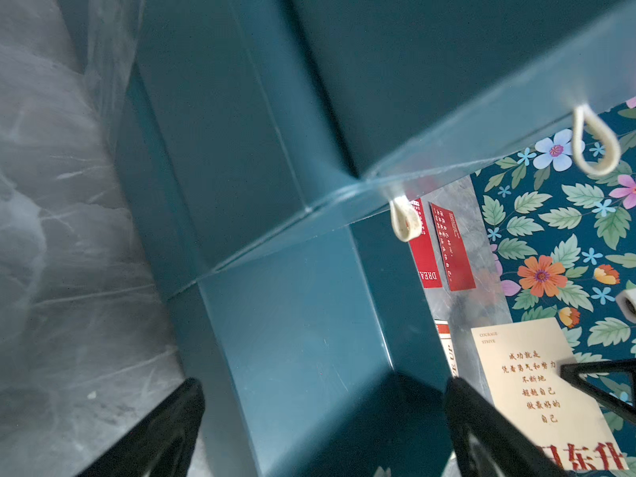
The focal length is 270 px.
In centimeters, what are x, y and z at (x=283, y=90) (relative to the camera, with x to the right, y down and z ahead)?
(-0.8, -3.2, 6.2)

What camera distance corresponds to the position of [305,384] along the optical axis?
20.3cm

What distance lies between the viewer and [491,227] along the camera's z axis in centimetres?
69.1

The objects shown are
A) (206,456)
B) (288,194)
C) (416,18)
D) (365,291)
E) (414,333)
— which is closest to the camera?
(416,18)

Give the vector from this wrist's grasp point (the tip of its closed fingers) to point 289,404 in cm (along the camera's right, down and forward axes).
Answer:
(-2.5, 6.1, 9.6)

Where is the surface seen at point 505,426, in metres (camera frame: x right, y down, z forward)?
(0.050, 0.047, 0.068)

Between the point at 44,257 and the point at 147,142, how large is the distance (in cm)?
7.7

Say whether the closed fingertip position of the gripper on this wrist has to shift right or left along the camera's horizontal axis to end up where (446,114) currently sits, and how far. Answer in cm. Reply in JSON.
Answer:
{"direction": "right", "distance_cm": 1.8}

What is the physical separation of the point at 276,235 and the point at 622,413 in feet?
1.294

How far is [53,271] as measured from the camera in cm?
13.7

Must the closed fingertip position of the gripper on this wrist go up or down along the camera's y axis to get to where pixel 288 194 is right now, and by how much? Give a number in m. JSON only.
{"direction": "up", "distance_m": 0.061}

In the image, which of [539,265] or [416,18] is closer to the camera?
[416,18]

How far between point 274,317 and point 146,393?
0.277 feet

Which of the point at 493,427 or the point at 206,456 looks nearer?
the point at 493,427

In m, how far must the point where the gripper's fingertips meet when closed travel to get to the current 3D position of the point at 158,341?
0.113

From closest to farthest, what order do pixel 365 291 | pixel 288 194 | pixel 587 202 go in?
pixel 288 194 → pixel 365 291 → pixel 587 202

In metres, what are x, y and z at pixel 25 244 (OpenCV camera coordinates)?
(-0.141, 0.003, 0.134)

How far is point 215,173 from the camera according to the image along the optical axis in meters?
0.089

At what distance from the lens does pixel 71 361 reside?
13.2cm

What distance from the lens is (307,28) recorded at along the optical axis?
0.061 meters

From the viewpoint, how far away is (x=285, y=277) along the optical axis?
217 mm

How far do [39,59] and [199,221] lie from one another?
0.154 m

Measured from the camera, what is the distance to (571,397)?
0.278m

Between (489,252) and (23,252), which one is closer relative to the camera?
(23,252)

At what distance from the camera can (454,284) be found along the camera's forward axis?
0.423 metres

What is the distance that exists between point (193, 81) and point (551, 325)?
1.373 feet

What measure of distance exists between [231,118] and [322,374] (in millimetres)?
196
